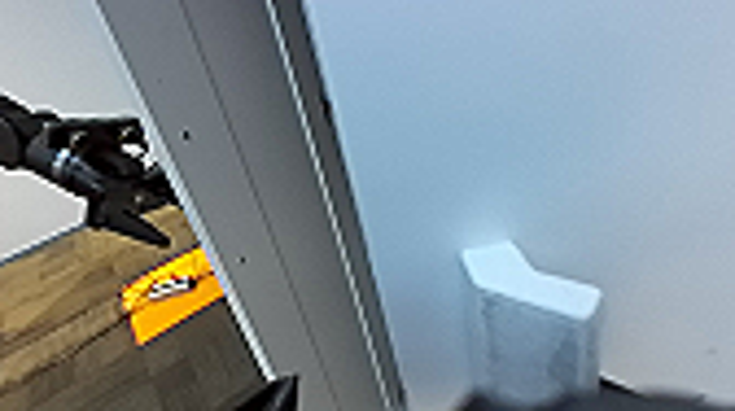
### Estimate how far the point at 199,351 lies from the point at 102,255 in the physical scene.
147 cm

### How far does the point at 24,124 sit from the point at 133,338?
166 cm

### Say the depth of the point at 164,369.
160 cm

### Work out how far the point at 194,255 is from the camera's viewpoint.
223 cm

### Can you tell how far the point at 24,124 is from the camera?
46 cm

